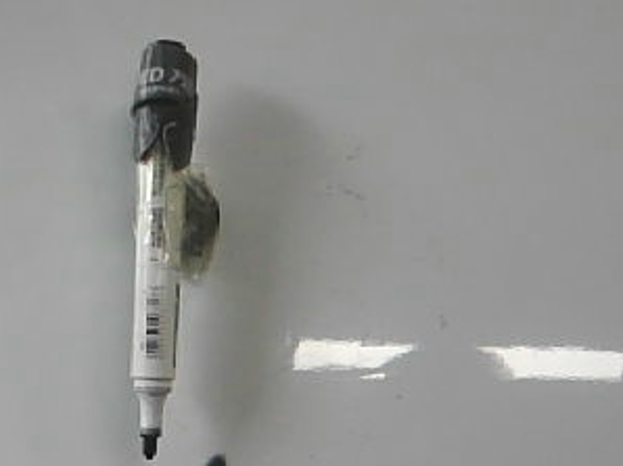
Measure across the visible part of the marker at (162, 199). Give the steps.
True span ≈ 12.8 cm
Opposite edges: (161, 431), (164, 40)
Apparent span = √((164 − 161)² + (431 − 40)²) = 391 px
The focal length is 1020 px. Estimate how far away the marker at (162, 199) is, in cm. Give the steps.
Depth = focal length × true span ÷ apparent span = 1020 × 12.8 ÷ 391 = 33.4 cm
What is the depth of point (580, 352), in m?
0.352
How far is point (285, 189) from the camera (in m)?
0.362
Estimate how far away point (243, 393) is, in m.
0.356
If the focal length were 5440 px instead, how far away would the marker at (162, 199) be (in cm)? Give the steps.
Depth = focal length × true span ÷ apparent span = 5440 × 12.8 ÷ 391 = 178.1 cm
